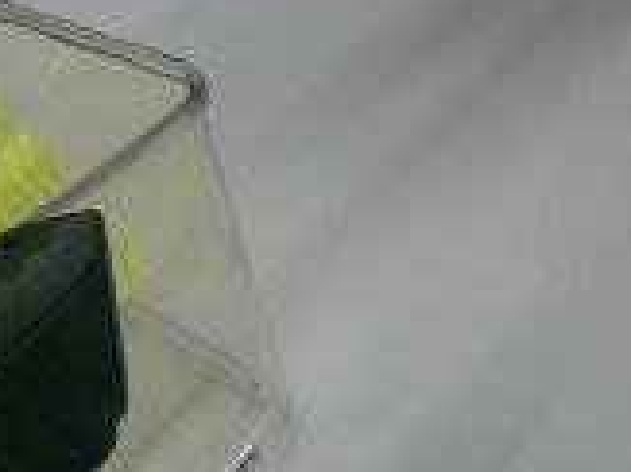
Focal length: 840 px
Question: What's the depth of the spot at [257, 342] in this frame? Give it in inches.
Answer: 6 inches

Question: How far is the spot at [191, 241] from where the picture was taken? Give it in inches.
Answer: 5 inches

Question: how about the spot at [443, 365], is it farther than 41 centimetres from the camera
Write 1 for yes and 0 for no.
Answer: 0

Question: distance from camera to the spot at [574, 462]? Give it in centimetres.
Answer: 15 centimetres

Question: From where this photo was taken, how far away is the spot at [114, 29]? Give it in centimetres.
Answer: 33 centimetres

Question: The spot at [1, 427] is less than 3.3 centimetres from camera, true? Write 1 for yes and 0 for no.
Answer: 0

